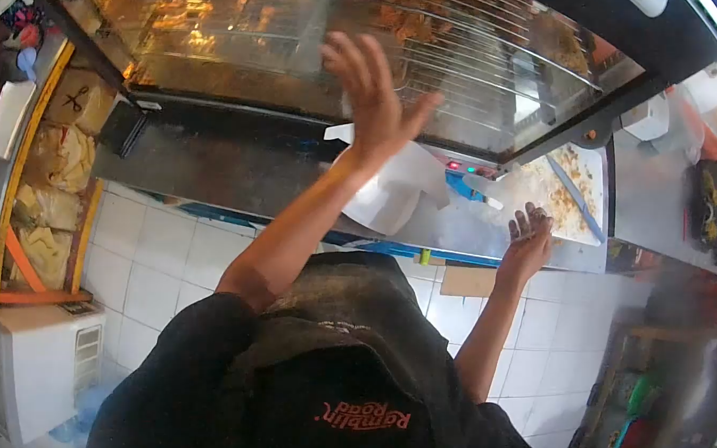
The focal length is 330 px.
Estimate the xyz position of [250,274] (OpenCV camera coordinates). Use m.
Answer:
(-0.135, 0.066, 0.395)

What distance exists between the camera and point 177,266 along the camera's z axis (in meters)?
1.419

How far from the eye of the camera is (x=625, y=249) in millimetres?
1663

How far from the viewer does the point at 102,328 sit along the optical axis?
1.237 metres

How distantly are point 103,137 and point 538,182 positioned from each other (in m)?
1.084

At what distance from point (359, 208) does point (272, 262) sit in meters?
0.331

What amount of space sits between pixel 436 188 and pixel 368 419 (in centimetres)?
45.2

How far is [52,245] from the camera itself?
972mm

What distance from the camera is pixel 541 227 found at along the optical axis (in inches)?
18.90

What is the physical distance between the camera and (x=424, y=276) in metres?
1.640

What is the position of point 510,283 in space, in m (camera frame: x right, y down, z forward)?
(0.242, 0.098, 0.479)

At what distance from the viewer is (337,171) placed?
41.5 cm

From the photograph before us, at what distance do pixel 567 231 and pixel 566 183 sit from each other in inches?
5.31

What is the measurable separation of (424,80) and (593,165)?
0.641 m

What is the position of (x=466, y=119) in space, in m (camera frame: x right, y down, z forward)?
(0.222, -0.207, 0.615)

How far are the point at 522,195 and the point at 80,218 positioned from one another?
1.747 m

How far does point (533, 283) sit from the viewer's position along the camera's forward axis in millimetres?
1673

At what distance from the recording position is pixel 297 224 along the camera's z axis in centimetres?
41.3
